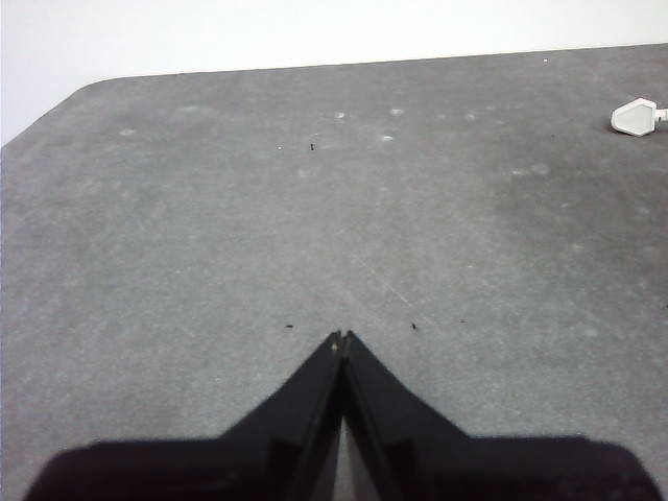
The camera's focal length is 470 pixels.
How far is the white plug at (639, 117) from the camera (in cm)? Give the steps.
Physical size ≈ 3.2 cm
Opposite edges: (631, 101), (647, 132)
Size in pixels = sqrt((647 - 631)^2 + (132 - 101)^2) = 35 px
Depth = focal length * physical size / size in pixels = 470 * 3.2 / 35 = 43.0 cm
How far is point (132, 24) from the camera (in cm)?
67.2
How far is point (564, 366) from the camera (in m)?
0.239
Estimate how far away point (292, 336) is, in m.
0.266
